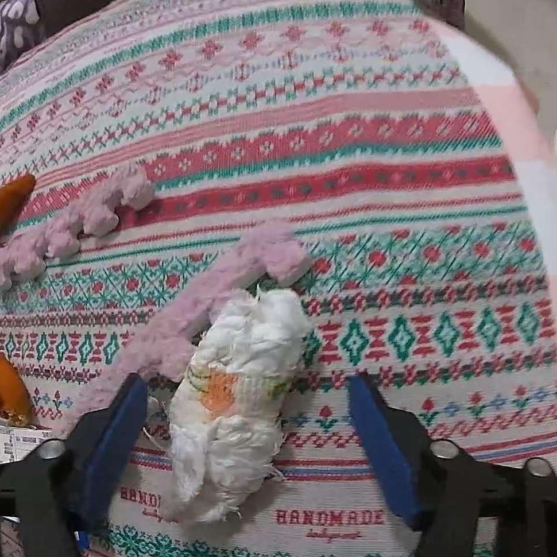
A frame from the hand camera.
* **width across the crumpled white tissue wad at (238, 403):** 36 millimetres.
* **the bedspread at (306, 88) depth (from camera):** 167 millimetres.
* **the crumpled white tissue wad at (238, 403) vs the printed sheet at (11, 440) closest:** The crumpled white tissue wad.
